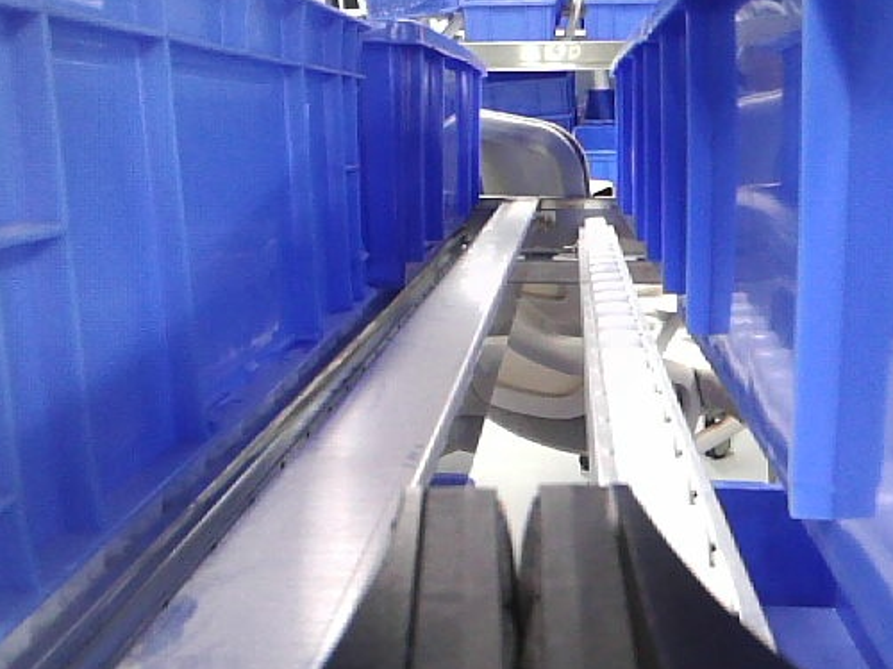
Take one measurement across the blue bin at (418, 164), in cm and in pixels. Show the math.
True span ≈ 16.3 cm
Edge pixels: (416, 262), (423, 28)
Apparent span = √((423 - 416)² + (262 - 28)²) = 234 px
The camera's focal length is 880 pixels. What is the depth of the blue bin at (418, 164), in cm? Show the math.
Depth = focal length · true span / apparent span = 880 · 16.3 / 234 = 61.3 cm
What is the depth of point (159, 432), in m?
0.250
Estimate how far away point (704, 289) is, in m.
0.375
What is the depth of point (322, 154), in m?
0.434
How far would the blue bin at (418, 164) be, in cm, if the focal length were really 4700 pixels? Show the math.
Depth = focal length · true span / apparent span = 4700 · 16.3 / 234 = 327.4 cm
